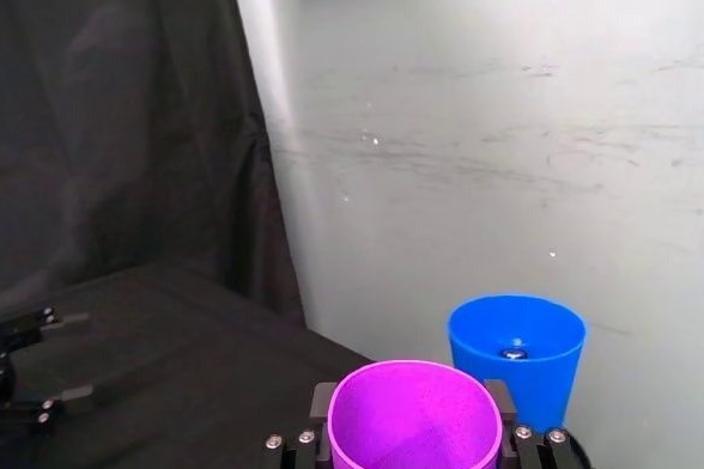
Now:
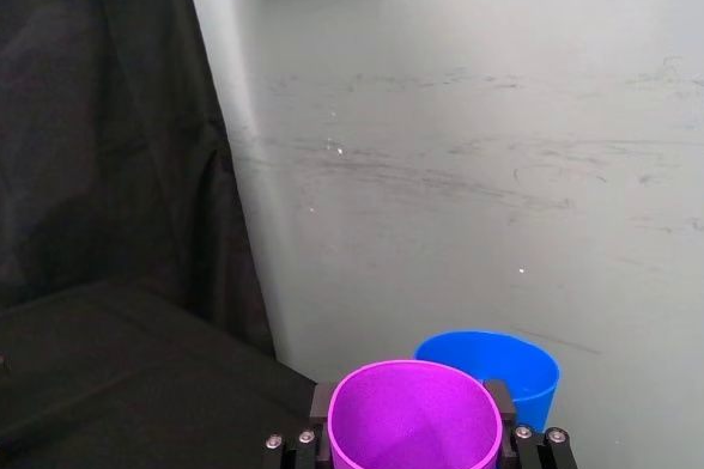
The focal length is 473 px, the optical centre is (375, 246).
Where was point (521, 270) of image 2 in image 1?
[551, 254]
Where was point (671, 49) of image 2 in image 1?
[703, 36]
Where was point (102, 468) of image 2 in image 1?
[168, 420]
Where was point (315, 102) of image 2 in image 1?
[352, 94]
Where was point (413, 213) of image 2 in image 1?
[447, 200]
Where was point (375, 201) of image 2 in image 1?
[409, 189]
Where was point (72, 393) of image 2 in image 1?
[134, 358]
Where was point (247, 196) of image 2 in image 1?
[283, 187]
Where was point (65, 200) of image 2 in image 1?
[119, 186]
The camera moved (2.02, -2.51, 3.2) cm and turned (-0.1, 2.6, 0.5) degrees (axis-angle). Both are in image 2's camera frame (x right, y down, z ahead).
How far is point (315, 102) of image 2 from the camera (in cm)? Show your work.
Same point in image 1: (352, 94)
Lens distortion: small
Corrected for the turn = (352, 94) rotated by (0.1, -2.6, -0.5) degrees = (329, 93)
Parallax in x = 329 - 315 = 14 px
Pixels from centre = 329 - 375 = -46 px
Depth = (focal length * move right - pixels from centre * move ahead) / parallax = (473 * 2.02 - (-46) * 3.2) / 14 = (955.46 - (-147.2)) / 14 = 1102.66 / 14 = 78.8 cm
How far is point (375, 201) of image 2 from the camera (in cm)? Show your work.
Same point in image 1: (409, 189)
Lens distortion: small
Corrected for the turn = (409, 189) rotated by (0.1, -2.6, -0.5) degrees = (387, 188)
Parallax in y = 188 - 201 = -13 px
Pixels from centre = 188 - 246 = -58 px
Depth = (focal length * move down - pixels from centre * move ahead) / parallax = (473 * (-2.51) - (-58) * 3.2) / (-13) = (-1187.23 - (-185.6)) / (-13) = -1001.63 / (-13) = 77.0 cm
